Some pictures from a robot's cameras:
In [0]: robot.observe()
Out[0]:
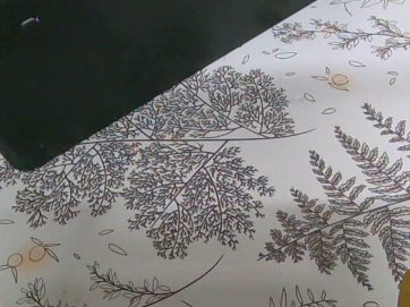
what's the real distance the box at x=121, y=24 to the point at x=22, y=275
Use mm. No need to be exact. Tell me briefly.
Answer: About 109 millimetres, straight-line.
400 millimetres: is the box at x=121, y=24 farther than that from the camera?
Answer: no
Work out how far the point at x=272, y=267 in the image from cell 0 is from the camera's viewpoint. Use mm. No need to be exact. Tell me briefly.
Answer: Depth: 166 millimetres.
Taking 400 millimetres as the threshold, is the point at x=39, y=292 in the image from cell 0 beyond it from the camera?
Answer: no
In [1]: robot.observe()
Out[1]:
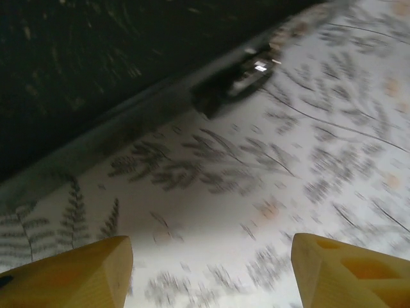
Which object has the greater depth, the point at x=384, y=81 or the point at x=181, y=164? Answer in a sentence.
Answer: The point at x=384, y=81 is deeper.
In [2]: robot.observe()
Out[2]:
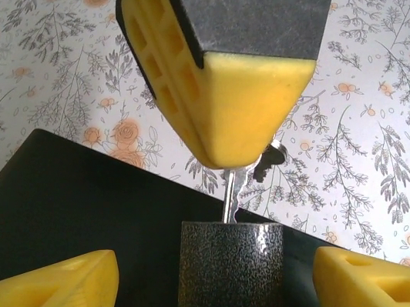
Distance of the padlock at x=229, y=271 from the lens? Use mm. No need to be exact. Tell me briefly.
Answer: 86 millimetres from the camera.
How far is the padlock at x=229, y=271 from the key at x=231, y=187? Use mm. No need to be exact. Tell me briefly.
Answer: Approximately 26 millimetres.
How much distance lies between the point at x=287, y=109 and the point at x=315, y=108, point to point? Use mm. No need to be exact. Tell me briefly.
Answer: 273 millimetres or so.
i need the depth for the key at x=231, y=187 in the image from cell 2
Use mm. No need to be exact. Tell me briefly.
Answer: Estimated at 98 millimetres.
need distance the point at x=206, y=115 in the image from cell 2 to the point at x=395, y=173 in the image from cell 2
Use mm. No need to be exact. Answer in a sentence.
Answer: It comes to 291 millimetres.
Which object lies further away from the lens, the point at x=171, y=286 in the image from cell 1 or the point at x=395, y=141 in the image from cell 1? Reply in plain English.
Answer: The point at x=395, y=141 in the image from cell 1, by depth.
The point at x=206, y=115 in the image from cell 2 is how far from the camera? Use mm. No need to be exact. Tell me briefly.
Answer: 83 millimetres from the camera.
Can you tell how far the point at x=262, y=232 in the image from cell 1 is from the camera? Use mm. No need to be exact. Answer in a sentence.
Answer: It's about 148 millimetres away.
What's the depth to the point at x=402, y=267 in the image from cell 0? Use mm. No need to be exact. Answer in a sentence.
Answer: I'd estimate 160 millimetres.
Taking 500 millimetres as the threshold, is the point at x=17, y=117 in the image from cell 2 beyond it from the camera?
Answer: no
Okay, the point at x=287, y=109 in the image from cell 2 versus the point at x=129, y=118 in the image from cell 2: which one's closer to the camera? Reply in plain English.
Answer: The point at x=287, y=109 in the image from cell 2, it seems.
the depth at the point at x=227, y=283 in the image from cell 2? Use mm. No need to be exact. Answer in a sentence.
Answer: It's 85 millimetres away.
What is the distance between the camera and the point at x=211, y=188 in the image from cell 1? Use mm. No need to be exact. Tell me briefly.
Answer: Roughly 142 millimetres from the viewpoint.
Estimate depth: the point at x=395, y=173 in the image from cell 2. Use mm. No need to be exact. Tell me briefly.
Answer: Roughly 298 millimetres from the viewpoint.
